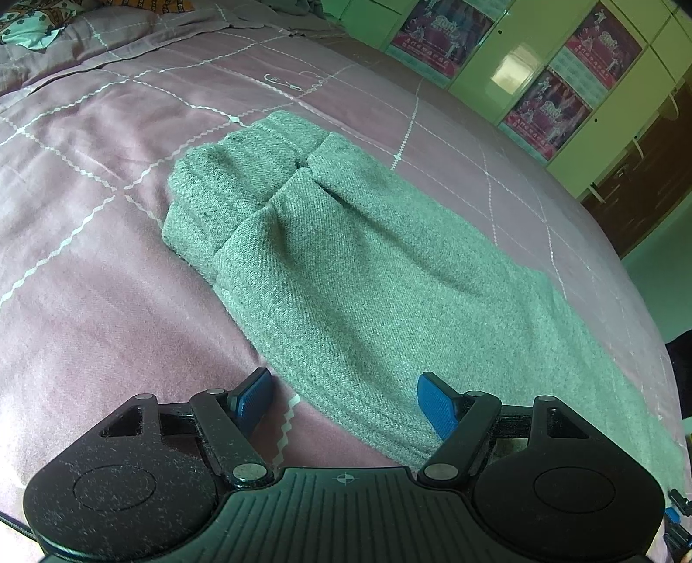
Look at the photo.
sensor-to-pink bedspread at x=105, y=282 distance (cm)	12.4
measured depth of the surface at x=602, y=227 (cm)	210.2
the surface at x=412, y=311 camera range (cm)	18.7
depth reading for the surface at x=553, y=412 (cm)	7.9
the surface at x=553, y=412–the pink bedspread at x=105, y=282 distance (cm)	18.5
